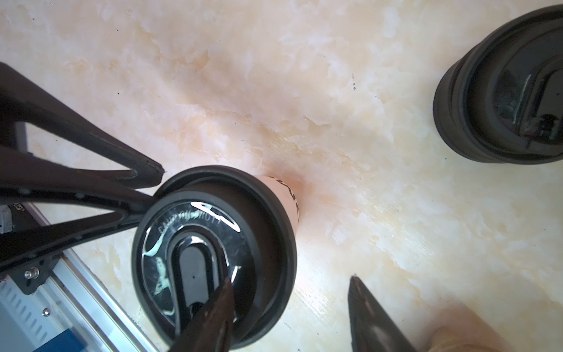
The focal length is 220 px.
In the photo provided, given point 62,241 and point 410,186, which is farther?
point 410,186

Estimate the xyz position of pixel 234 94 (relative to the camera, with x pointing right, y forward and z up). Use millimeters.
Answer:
(-48, 224, 80)

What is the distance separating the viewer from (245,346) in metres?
0.107

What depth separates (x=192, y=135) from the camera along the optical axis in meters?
0.238

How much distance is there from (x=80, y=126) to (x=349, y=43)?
0.673 feet

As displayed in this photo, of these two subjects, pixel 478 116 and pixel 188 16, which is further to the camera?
pixel 188 16

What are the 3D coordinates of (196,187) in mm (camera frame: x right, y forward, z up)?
(-39, 102, -5)

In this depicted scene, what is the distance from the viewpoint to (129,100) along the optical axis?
254 millimetres

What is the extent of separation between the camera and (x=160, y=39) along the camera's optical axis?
0.789ft

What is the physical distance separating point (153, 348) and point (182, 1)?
36.8 centimetres

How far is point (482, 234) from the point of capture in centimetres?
18.0

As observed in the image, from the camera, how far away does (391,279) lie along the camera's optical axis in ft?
0.657

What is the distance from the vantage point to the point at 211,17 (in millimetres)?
225

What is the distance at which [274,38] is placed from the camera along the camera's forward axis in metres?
0.211

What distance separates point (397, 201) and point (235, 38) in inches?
8.62

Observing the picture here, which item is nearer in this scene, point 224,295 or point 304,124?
point 224,295

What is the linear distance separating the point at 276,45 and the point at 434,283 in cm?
25.5
